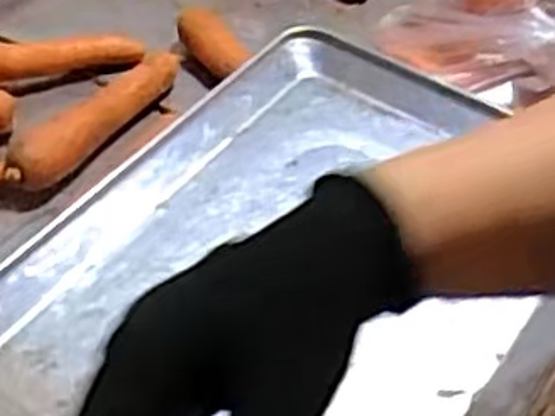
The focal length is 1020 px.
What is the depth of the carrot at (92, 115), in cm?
75.2
